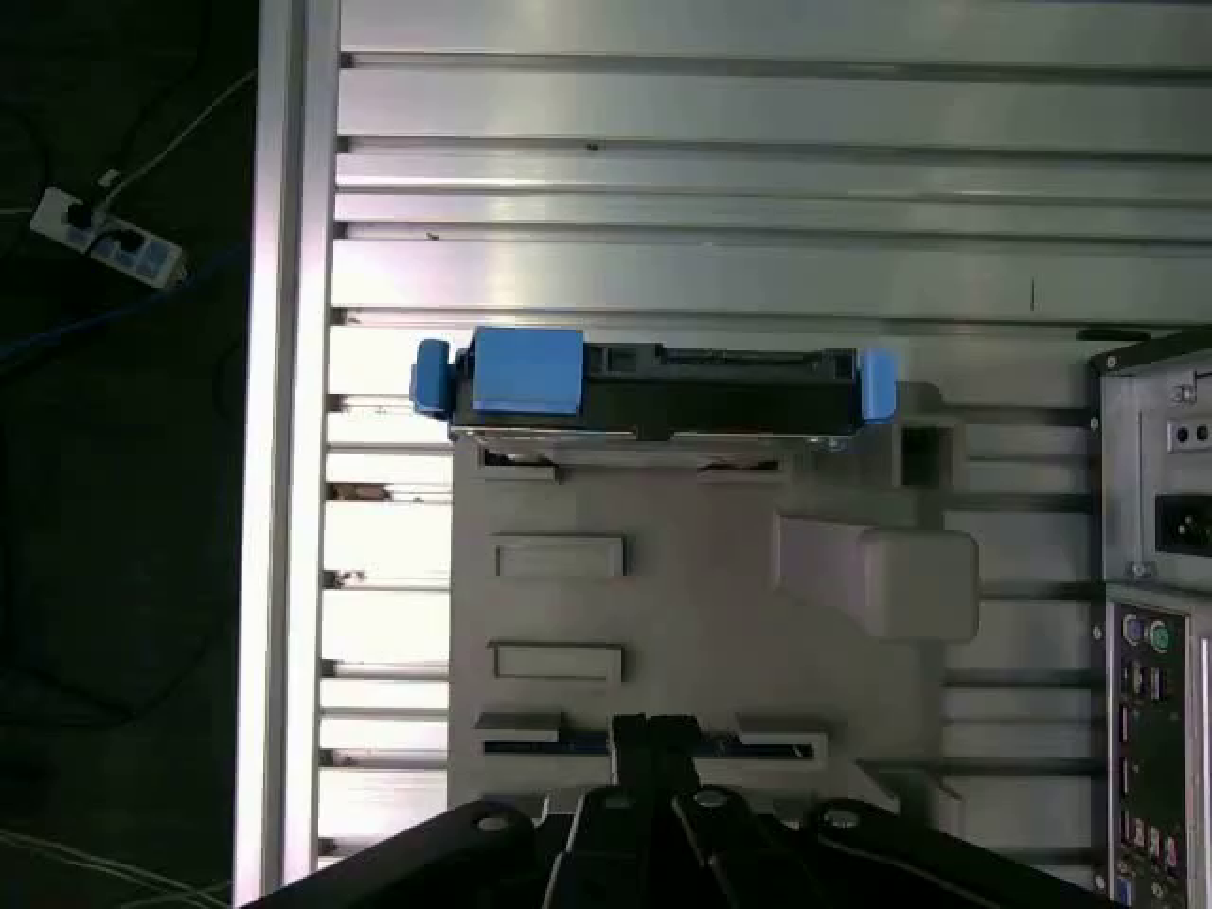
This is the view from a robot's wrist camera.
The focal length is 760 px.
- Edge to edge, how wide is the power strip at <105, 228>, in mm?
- Roughly 73 millimeters.
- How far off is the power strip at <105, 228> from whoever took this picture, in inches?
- Close to 45.2 inches.
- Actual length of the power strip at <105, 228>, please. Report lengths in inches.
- Approximately 9.4 inches.
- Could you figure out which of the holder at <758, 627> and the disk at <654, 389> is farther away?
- The holder.
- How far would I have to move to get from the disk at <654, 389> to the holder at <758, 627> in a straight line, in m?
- About 0.179 meters apart.
